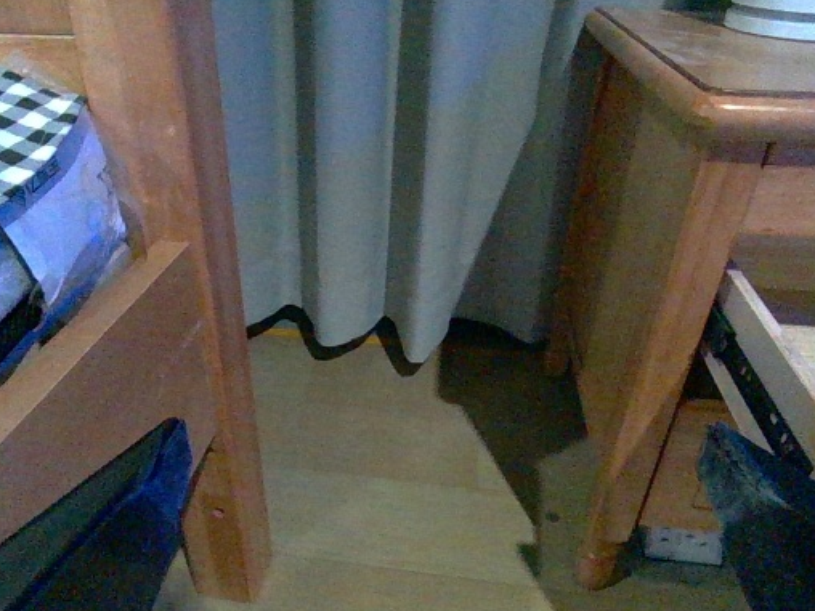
Relative to the end effector, the drawer at column 799, row 360 falls on the right.
In camera coordinates, the drawer at column 799, row 360 has a depth of 13.8 inches.
